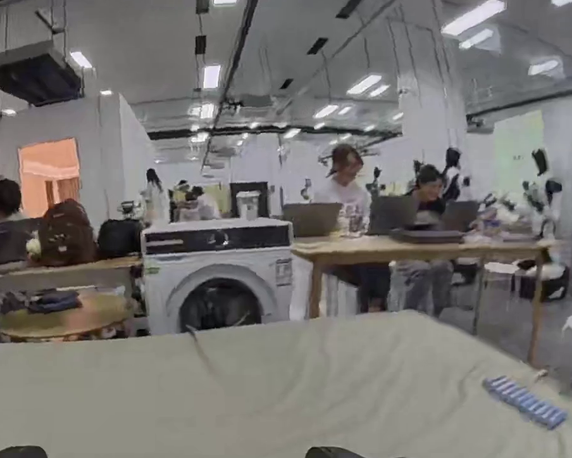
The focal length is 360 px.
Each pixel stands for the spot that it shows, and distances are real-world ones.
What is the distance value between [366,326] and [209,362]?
0.488 meters

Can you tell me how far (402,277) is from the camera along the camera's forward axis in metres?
2.401

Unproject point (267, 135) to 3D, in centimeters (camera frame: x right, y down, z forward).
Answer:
(-35.0, -220.0, 847.9)

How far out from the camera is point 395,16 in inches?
246.38

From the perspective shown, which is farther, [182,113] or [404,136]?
[182,113]

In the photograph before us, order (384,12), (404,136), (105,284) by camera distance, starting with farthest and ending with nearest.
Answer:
(404,136), (384,12), (105,284)

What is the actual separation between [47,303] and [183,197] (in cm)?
483.1

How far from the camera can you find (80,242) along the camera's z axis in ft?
4.197

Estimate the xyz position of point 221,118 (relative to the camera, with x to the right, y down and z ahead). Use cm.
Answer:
(-139.1, -259.3, 816.4)

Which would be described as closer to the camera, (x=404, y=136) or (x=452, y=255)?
(x=452, y=255)

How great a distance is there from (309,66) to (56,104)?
599.4 centimetres

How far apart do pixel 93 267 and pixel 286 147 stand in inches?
301.88

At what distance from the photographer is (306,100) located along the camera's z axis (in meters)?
8.814

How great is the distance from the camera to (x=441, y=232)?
1667mm

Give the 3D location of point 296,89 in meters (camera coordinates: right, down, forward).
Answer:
(0.408, -3.439, 8.722)

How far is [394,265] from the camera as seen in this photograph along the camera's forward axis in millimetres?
2378

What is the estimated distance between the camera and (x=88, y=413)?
1.649ft

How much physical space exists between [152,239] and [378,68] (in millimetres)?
7334

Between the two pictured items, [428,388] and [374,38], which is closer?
[428,388]

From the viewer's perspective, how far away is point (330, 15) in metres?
7.592

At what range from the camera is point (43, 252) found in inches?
47.35

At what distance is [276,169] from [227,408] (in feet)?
26.601

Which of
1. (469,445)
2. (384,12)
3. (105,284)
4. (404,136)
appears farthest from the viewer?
(404,136)
